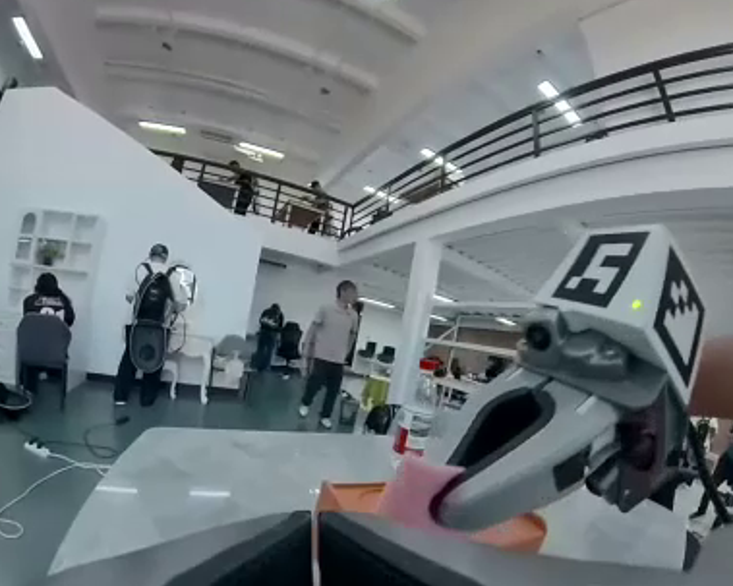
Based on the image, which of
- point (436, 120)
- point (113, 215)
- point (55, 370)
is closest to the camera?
point (55, 370)

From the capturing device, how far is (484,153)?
3.66m

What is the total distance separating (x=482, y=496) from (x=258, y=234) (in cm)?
379.5

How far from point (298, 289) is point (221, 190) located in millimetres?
2336

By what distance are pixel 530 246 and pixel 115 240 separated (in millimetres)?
4940

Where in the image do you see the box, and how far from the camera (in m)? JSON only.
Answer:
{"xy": [515, 534], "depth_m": 0.238}

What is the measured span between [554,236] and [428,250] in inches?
58.69

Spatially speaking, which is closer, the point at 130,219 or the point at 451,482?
the point at 451,482

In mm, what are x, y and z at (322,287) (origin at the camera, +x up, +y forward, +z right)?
(136, 6083, -906)

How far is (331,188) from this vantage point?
7605mm

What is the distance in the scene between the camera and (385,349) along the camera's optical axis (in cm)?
650.4

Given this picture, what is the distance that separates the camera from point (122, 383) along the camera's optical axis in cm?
201.3

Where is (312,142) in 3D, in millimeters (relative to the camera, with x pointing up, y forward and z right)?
(3850, 7272, -1234)

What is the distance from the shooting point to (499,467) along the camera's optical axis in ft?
0.41

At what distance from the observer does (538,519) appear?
0.865ft

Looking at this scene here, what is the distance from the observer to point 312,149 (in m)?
7.61

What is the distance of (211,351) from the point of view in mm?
2792

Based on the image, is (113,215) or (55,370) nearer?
(55,370)

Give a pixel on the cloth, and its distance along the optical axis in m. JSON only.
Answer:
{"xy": [418, 496], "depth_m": 0.125}
